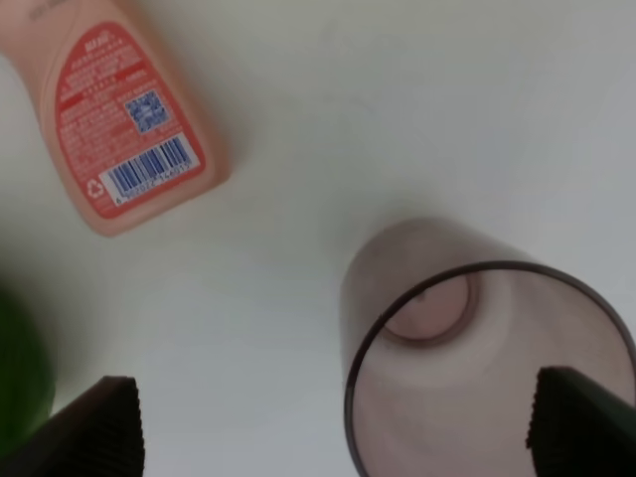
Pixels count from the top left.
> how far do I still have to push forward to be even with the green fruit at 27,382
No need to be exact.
About 6 cm.
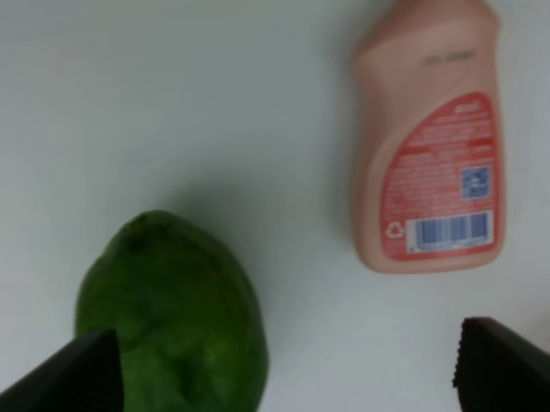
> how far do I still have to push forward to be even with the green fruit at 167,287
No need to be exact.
About 3 cm.
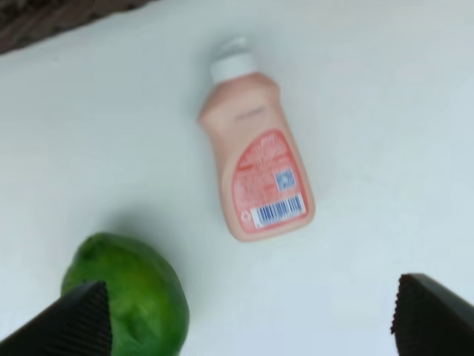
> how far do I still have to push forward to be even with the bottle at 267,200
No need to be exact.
About 12 cm.
